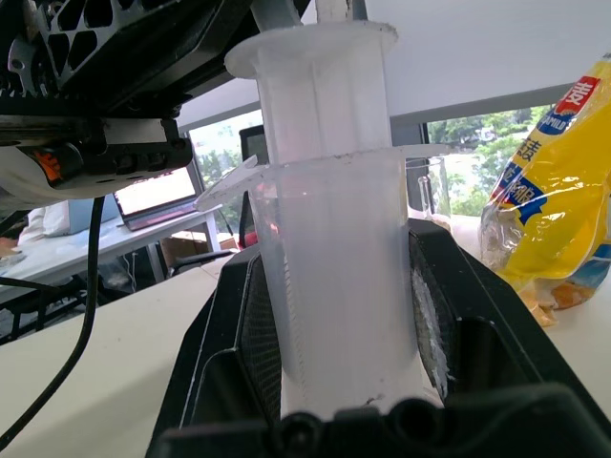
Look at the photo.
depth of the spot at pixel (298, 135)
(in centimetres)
It's 7.4 cm away.
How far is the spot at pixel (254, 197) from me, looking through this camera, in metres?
About 0.079 m from the camera.
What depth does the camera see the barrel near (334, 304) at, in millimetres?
It's 78 mm away.
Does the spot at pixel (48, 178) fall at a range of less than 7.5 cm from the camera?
No.
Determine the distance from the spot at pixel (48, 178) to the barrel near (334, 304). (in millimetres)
About 92 mm apart.
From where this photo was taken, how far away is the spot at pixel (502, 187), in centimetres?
It's roughly 30.2 cm from the lens.
